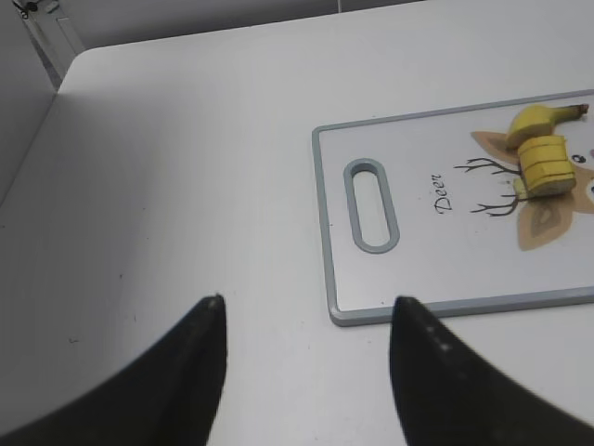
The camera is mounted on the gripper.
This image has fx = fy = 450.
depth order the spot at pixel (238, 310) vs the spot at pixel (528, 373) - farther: the spot at pixel (238, 310)
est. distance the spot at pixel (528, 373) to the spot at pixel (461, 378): 282 mm
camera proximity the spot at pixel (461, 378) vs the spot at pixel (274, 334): the spot at pixel (461, 378)
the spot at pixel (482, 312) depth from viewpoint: 345 mm
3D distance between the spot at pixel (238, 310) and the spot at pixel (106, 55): 438 mm
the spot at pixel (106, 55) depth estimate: 617 mm
